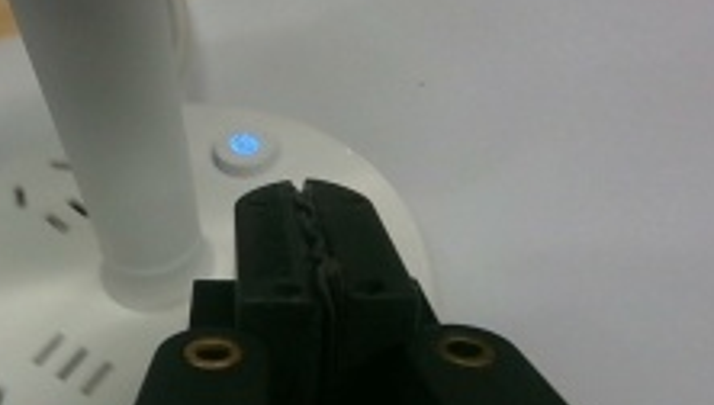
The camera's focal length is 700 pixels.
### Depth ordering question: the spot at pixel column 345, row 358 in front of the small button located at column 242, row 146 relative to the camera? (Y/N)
Y

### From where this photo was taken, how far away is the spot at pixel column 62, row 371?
~12.6cm

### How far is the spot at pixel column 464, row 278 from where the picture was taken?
~18.6cm

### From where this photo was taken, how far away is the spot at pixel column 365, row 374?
~7.9cm

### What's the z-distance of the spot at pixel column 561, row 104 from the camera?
~23.8cm

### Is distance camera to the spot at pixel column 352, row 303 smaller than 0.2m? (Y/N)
Y

